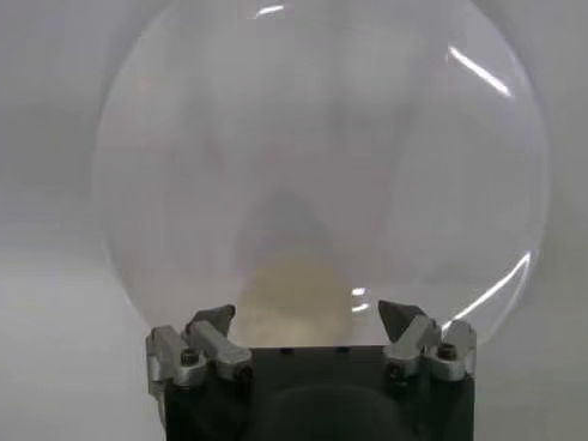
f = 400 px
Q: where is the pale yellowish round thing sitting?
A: it looks like it's on the big round shiny dish, just past the gripper.
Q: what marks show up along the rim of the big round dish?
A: bright white glare streaks
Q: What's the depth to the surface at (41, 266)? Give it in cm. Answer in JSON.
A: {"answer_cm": 29.1}
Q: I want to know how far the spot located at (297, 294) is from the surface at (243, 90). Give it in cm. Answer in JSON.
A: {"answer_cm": 15.4}
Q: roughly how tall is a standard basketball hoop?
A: about 10 feet, or 3 metres
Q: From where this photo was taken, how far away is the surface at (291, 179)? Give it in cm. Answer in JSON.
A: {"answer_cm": 29.5}
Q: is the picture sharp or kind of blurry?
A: it's fairly soft and hazy, with dull grey lighting.
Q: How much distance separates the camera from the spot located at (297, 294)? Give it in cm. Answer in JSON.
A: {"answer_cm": 29.3}
